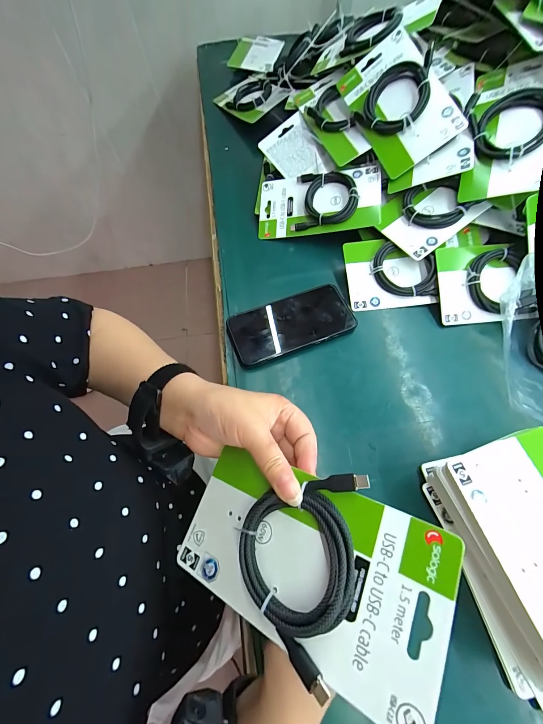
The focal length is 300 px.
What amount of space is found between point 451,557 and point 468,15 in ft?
2.173

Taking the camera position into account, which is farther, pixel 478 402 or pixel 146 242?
pixel 146 242

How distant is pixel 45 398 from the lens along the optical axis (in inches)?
8.94

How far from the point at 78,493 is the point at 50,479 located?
0.020m

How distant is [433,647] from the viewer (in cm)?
15.7

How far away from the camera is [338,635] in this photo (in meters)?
0.174

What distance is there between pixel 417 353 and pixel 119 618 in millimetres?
382

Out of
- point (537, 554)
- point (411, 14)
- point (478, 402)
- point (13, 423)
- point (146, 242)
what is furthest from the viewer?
point (146, 242)

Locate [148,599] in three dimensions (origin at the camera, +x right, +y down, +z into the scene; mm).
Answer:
(-94, 182, 232)

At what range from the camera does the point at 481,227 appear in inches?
16.21

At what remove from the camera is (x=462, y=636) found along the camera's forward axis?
0.266m

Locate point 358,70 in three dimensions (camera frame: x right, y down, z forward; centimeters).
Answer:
(12.7, -42.4, 44.2)

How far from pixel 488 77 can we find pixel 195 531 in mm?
631

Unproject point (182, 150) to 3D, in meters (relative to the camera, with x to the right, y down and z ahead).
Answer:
(-0.309, -0.733, 1.049)

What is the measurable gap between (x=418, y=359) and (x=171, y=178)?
3.807 feet

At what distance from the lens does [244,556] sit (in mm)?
208

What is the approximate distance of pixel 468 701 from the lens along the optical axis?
9.65 inches

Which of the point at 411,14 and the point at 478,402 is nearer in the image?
the point at 478,402

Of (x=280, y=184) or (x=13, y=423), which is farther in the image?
(x=280, y=184)

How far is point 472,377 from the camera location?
0.356 meters

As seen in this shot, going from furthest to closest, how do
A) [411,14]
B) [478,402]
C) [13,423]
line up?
[411,14], [478,402], [13,423]

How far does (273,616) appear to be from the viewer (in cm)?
18.4

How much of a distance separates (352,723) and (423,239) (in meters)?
0.492
